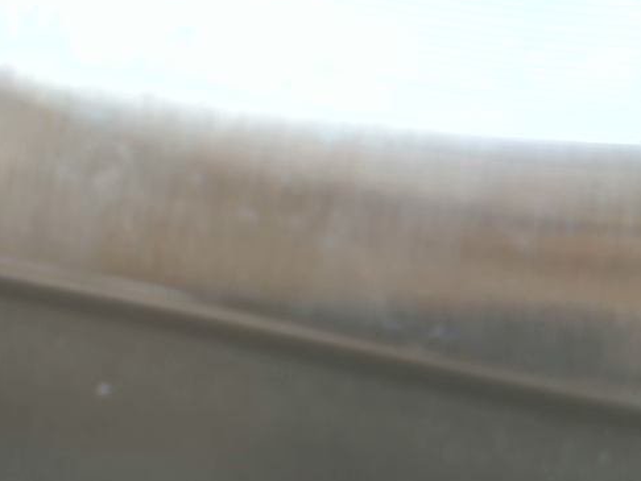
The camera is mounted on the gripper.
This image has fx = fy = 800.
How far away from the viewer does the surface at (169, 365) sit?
0.054 meters.

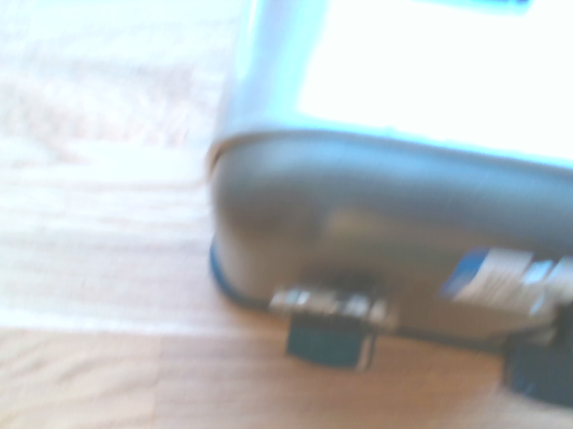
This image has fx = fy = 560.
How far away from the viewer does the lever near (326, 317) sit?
0.230 meters.

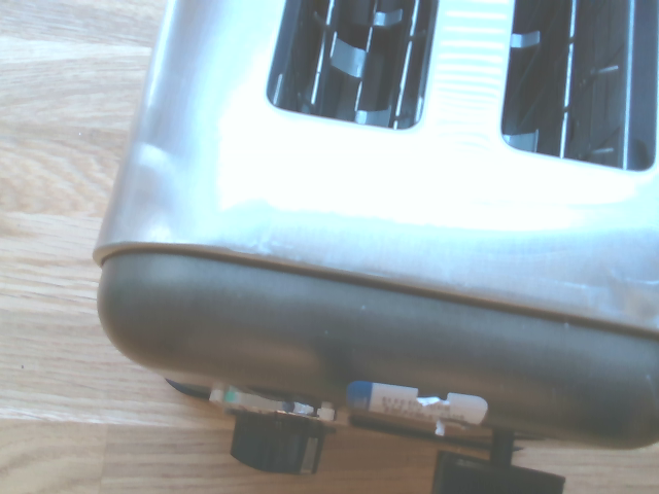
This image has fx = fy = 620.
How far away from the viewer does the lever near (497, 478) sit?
0.174 meters.

